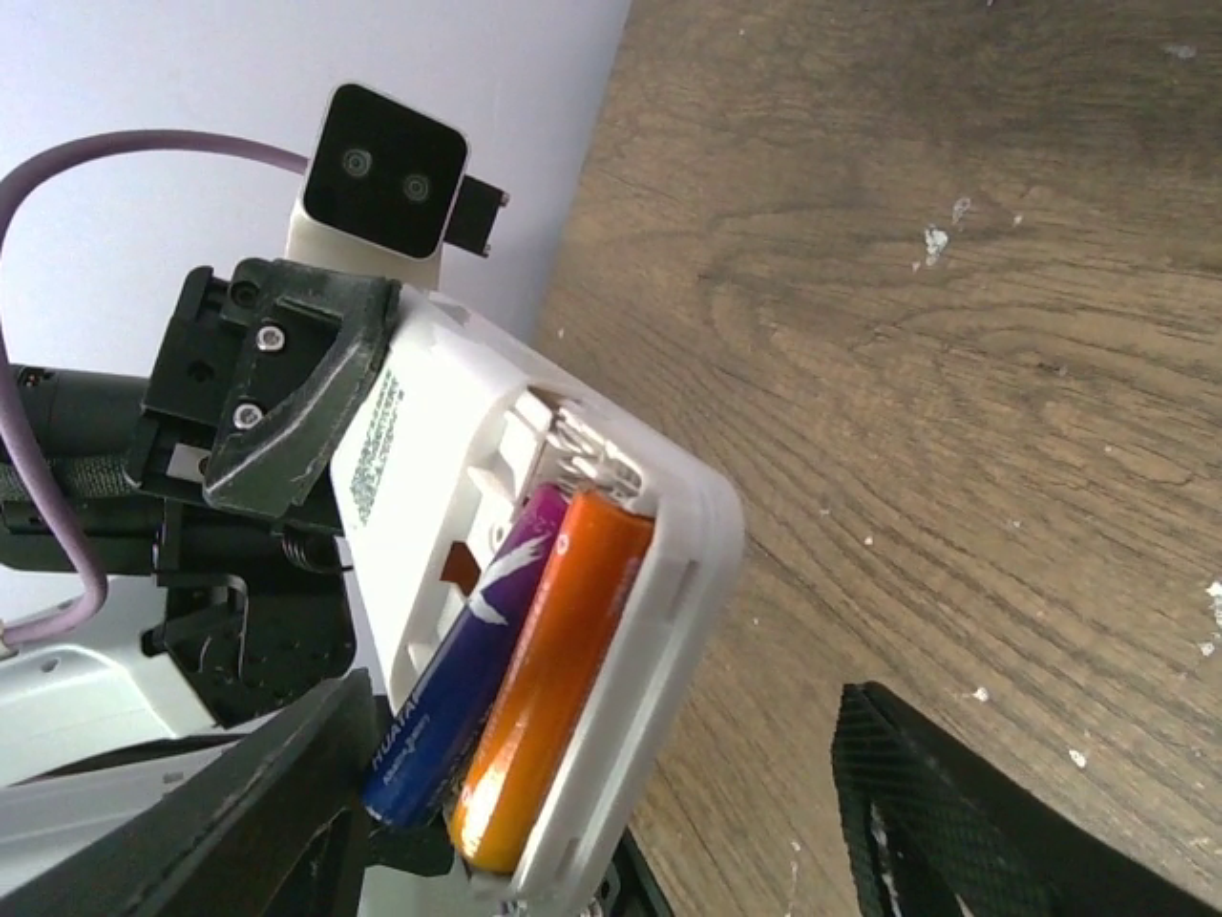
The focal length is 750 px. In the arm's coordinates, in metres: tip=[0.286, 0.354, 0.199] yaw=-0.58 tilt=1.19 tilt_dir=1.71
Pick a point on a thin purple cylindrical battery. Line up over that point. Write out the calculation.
Thin purple cylindrical battery: pixel (434, 730)
Where the gripper would land: (619, 727)
Gap right in the image ≈ 0.002 m
Gap up in the image ≈ 0.000 m
Image right, in the arm's axes = (cos(yaw), sin(yaw)) = (cos(-0.58), sin(-0.58)) = (0.836, -0.548)
Image up, in the arm's axes = (-sin(yaw), cos(yaw)) = (0.548, 0.836)
Move = gap right · image right + gap up · image up = 0.002 · (0.836, -0.548) + 0.000 · (0.548, 0.836) = (0.002, -0.001) m
Goal = tip + move = (0.286, 0.354) + (0.002, -0.001) = (0.288, 0.353) m
Length of the move = √(0.002² + (-0.001)²) = 0.002 m
Lined up before the move (within 0.02 m)? 0.002 < 0.02, so yes
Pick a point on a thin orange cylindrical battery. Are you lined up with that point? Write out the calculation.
Thin orange cylindrical battery: pixel (600, 549)
Where the gripper would land: (619, 727)
Gap right in the image ≈ 0.026 m (measured parallel to the ground, though from here the point appears left of the landing spot)
Gap up in the image ≈ 0.017 m
Image right, in the arm's axes = (cos(yaw), sin(yaw)) = (cos(-0.58), sin(-0.58)) = (0.836, -0.548)
Image up, in the arm's axes = (-sin(yaw), cos(yaw)) = (0.548, 0.836)
Move = gap right · image right + gap up · image up = 0.026 · (0.836, -0.548) + 0.017 · (0.548, 0.836) = (0.031, 0.000) m
Goal = tip + move = (0.286, 0.354) + (0.031, 0.000) = (0.317, 0.354) m
Length of the move = √(0.031² + 0.000²) = 0.031 m
Lined up (within 0.02 m)? 0.031 ≥ 0.02, so no
